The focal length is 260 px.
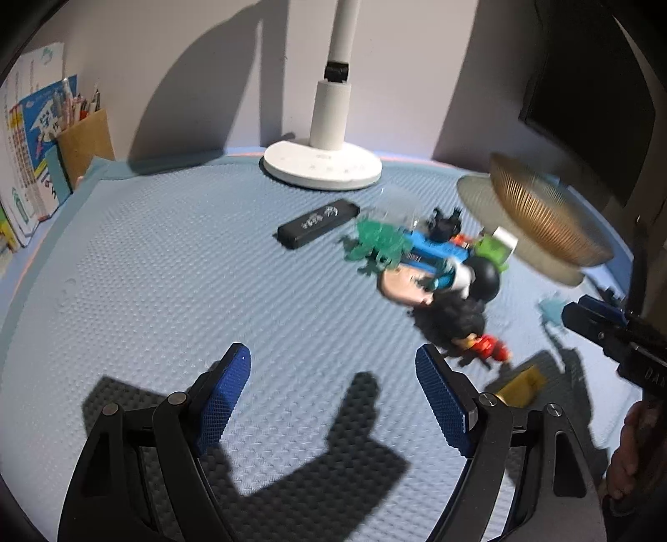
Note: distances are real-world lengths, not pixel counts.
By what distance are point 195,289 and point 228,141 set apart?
30.9 centimetres

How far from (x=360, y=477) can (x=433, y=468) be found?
0.137 feet

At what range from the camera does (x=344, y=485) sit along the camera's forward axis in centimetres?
9.8

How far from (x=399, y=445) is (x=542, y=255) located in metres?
0.329

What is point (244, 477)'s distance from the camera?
93mm

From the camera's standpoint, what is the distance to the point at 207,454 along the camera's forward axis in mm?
97

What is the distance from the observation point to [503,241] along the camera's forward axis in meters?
0.223

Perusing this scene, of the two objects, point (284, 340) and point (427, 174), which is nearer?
point (284, 340)

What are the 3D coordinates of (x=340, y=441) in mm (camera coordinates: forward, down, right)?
(113, 84, 5)

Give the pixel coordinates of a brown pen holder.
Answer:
[86, 140]

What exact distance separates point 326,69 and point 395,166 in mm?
177

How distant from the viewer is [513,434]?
0.054 m

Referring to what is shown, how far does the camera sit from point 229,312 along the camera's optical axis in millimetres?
156

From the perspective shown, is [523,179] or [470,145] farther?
[470,145]

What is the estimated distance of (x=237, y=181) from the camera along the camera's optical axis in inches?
10.55

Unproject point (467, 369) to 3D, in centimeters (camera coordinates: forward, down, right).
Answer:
(14.9, 6.1, 9.3)

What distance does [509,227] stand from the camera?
0.299 metres

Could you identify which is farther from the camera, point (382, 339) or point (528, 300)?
point (528, 300)
